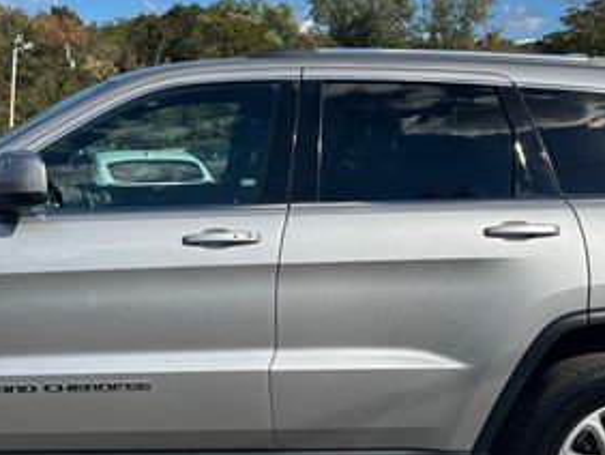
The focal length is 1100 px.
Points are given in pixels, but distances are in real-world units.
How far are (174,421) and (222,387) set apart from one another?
0.21m

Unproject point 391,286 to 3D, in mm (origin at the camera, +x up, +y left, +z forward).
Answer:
(-205, -305, 3832)

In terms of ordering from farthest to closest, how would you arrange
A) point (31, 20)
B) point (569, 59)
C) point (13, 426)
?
point (31, 20) → point (569, 59) → point (13, 426)

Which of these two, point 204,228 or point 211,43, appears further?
point 211,43

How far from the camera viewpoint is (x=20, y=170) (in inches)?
141

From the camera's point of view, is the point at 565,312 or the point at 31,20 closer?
the point at 565,312

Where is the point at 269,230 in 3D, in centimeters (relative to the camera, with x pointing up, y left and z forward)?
(-1, 12, 380)

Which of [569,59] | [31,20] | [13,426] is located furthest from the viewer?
[31,20]

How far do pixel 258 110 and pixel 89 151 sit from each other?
0.63 meters

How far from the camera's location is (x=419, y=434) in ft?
12.9

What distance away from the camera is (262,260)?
12.4 ft

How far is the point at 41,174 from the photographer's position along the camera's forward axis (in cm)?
361

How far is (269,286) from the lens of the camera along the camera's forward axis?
12.4 feet

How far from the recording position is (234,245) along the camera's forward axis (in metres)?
3.76

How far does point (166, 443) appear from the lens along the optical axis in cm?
382

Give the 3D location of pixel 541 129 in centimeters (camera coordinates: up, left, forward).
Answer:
(35, -86, 410)

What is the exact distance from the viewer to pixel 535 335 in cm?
390

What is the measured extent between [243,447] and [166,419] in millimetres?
301

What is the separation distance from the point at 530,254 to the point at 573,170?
396 mm

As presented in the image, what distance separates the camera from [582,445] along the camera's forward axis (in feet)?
13.2

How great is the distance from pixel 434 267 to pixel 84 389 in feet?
4.20

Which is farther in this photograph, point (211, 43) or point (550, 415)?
point (211, 43)

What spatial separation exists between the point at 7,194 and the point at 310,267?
106 cm
